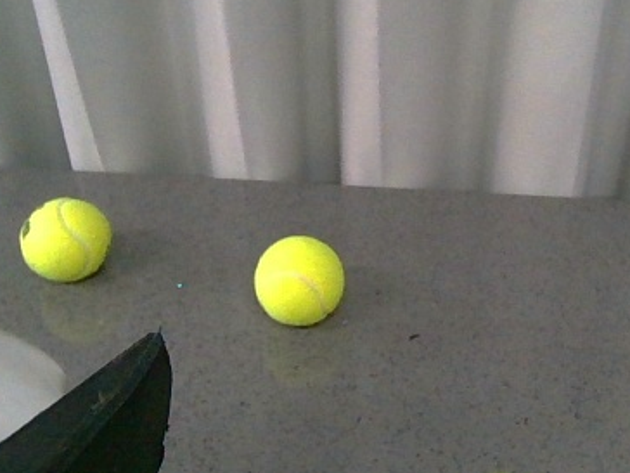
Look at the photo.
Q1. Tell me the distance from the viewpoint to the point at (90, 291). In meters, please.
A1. 0.593 m

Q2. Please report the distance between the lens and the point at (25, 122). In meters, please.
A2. 0.802 m

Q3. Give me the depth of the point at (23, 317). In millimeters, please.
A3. 566 mm

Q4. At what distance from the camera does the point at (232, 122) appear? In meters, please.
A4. 0.718 m

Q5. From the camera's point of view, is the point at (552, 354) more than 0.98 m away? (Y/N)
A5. N

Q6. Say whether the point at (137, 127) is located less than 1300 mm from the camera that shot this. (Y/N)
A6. Y

